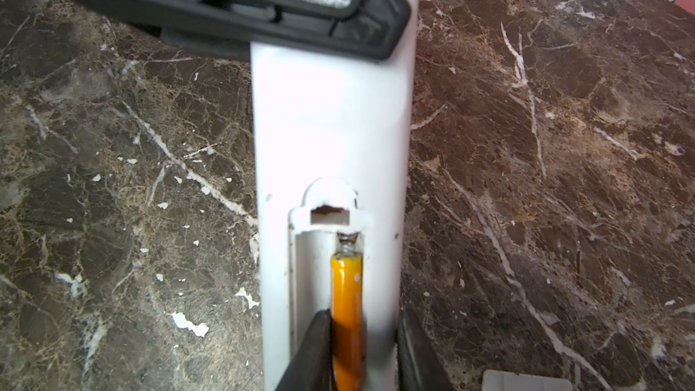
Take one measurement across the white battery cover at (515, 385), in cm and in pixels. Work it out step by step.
True size ≈ 6.3 cm
Edge pixels: (481, 385), (572, 385)
Size in pixels = 572 - 481 = 91 px
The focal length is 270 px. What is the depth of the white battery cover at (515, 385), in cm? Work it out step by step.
Depth = focal length * true size / size in pixels = 270 * 6.3 / 91 = 18.7 cm
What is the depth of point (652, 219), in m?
0.227
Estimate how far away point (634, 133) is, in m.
0.255
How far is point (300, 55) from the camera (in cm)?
7.6
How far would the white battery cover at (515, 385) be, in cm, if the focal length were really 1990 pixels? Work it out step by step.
Depth = focal length * true size / size in pixels = 1990 * 6.3 / 91 = 137.8 cm
